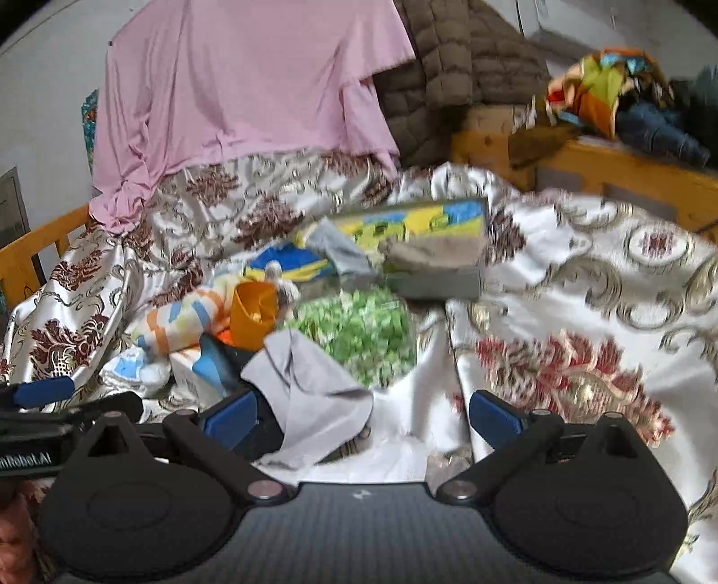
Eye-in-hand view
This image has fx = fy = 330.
Q1. How long would a straight line from the spot at x=539, y=373 to the limp plain grey cloth @ x=310, y=391 be?
[a] 0.093 metres [b] 0.064 metres [c] 0.135 metres [d] 0.196 metres
A1. [d]

Q2. What depth would a depth sensor at the camera report for the limp plain grey cloth @ x=310, y=391?
[a] 0.383 metres [b] 0.246 metres
A2. [b]

Q3. Give me the difference in range between the spot at x=616, y=340 and the spot at x=281, y=520, the first being farther.
[a] 0.214 metres [b] 0.100 metres
A3. [a]

Q4. How much greater is the camera distance to the spot at x=348, y=298 than to the spot at x=539, y=373?
[a] 0.095 metres [b] 0.048 metres
A4. [a]

Q5. Distance from camera: which is greater, the spot at x=362, y=292 or the spot at x=185, y=91?
[a] the spot at x=362, y=292 [b] the spot at x=185, y=91
A5. [b]

Q6. Estimate the true distance between the spot at x=362, y=292 and the spot at x=348, y=298.
[a] 0.017 metres [b] 0.036 metres
A6. [a]

Q7. How far away does the spot at x=418, y=316 sit from the point where this was shot?
[a] 0.183 metres [b] 0.368 metres
A7. [b]

Q8. How far apart, point to point, are the spot at x=418, y=316 and the spot at x=616, y=340?
[a] 0.131 metres [b] 0.220 metres [c] 0.618 metres [d] 0.368 metres
A8. [b]

